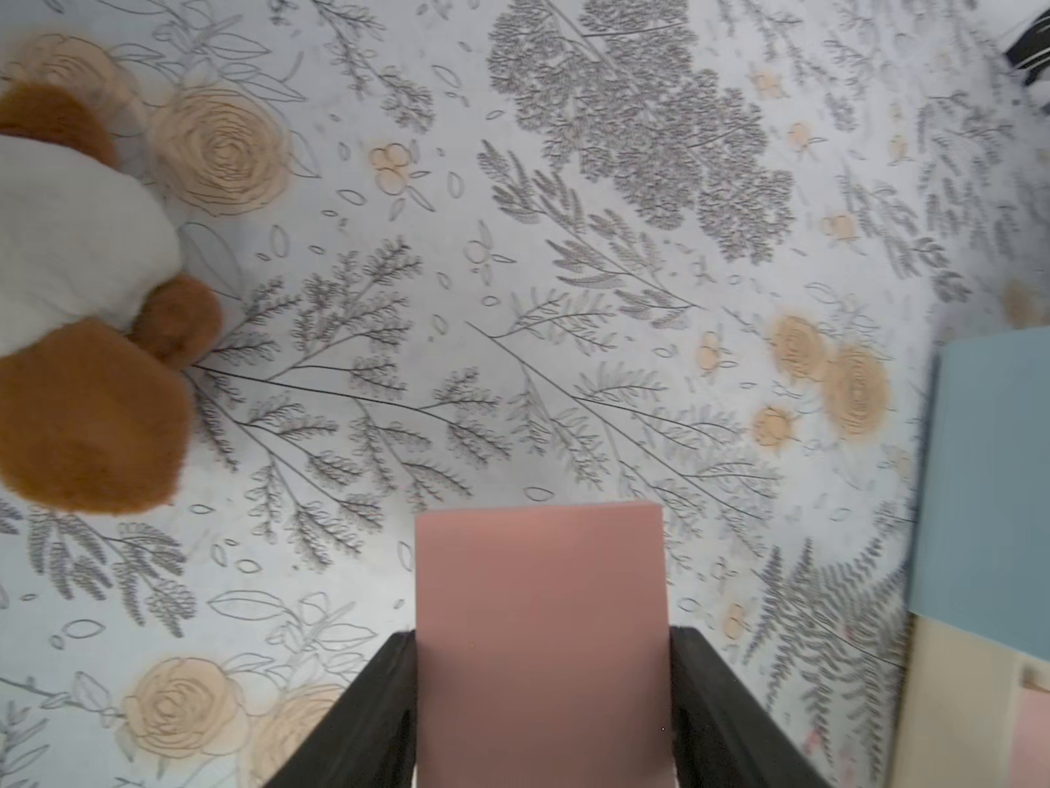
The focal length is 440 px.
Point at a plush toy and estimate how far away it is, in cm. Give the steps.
Position in the image: (54, 318)
Endpoints: (60, 88), (60, 508)
Size in pixels = 508 - 88 = 420 px
Physical size ≈ 10.5 cm
Distance = focal length × physical size / size in pixels = 440 × 10.5 / 420 = 11.0 cm
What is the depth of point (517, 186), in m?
0.172
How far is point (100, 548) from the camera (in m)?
0.125
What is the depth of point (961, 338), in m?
0.245
